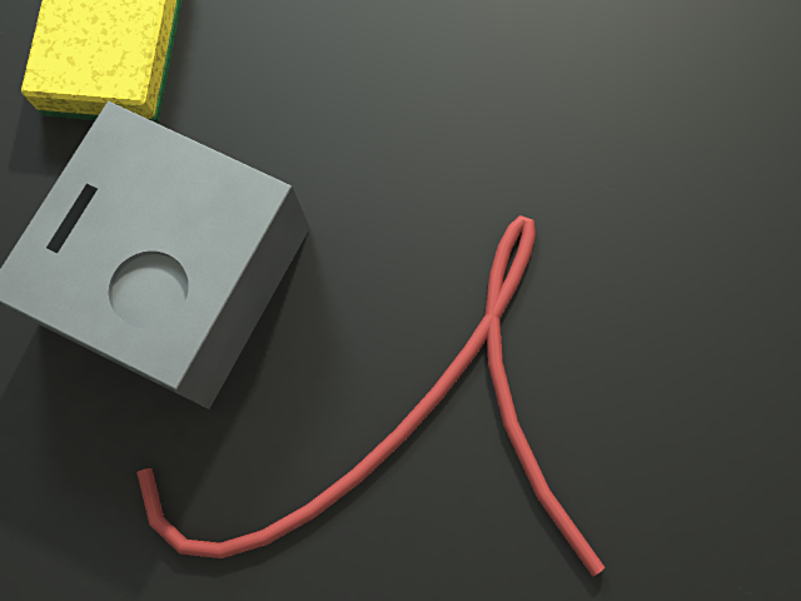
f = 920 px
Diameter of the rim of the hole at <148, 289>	3cm
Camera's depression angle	75 deg
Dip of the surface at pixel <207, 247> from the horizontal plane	0 deg
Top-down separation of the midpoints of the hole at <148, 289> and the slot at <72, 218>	5cm
